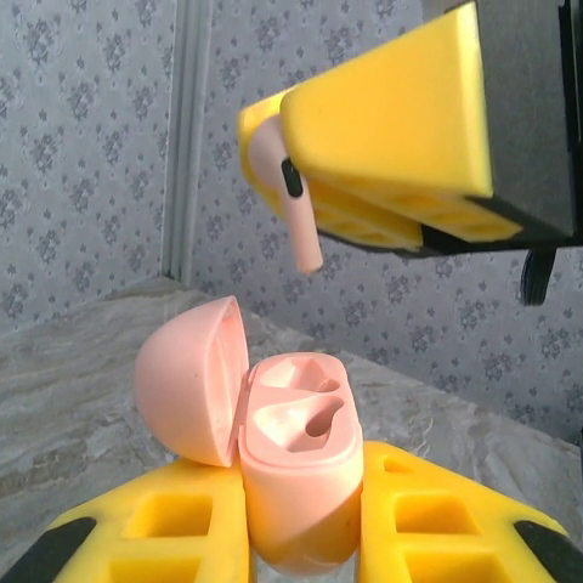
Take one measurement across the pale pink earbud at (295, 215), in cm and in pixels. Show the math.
True span ≈ 3.1 cm
Opposite edges: (258, 127), (318, 269)
Span in pixels = sqrt((318 - 258)^2 + (269 - 127)^2) = 154 px
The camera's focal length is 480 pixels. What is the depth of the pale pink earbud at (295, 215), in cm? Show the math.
Distance from the camera = focal length * true span / span in pixels = 480 * 3.1 / 154 = 9.7 cm
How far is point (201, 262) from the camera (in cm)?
90.7
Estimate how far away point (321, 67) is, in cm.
69.4
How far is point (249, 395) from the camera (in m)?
0.086
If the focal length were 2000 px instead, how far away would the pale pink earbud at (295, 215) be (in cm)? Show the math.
Distance from the camera = focal length * true span / span in pixels = 2000 * 3.1 / 154 = 40.3 cm
